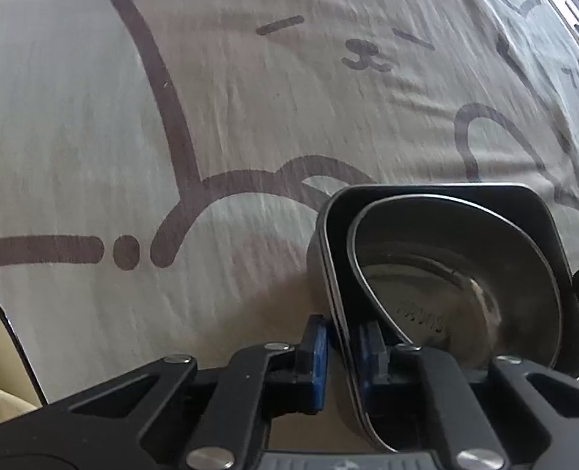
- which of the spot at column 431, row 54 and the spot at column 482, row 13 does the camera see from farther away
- the spot at column 482, row 13
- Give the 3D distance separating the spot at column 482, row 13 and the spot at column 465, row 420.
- ~38.8 cm
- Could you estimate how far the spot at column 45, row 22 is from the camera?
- ~20.9 cm
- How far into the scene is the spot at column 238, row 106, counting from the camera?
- ~23.1 cm
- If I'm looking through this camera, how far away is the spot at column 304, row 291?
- ~20.6 cm
